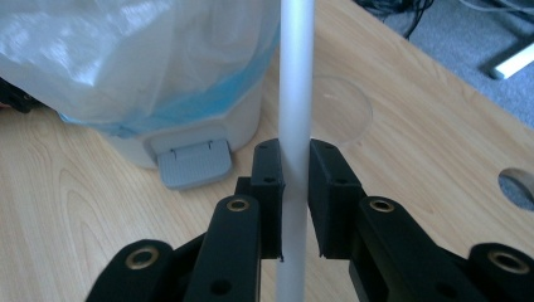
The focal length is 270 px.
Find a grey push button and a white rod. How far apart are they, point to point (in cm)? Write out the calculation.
Grey push button: at (195, 165), depth ~ 25.9 cm
White rod: at (291, 34), depth ~ 9.3 cm
Offset across the image ~ 9.3 cm
Depth offset = 25.9 - 9.3 = 16.6 cm
Straight-line distance = sqrt(offset across the image**2 + depth offset**2) = sqrt(9.3**2 + 16.6**2) = 19.0 cm
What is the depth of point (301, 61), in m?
0.095
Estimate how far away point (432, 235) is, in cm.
26.4
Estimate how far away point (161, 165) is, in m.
0.258
